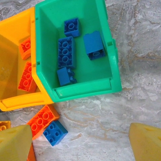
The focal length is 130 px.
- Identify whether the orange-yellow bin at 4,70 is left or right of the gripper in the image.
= left
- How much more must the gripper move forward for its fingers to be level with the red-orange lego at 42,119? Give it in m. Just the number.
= 0.123
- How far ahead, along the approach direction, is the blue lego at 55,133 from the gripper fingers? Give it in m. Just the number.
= 0.100
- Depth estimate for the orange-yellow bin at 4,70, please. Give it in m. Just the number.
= 0.284
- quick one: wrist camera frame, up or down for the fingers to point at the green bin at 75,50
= up
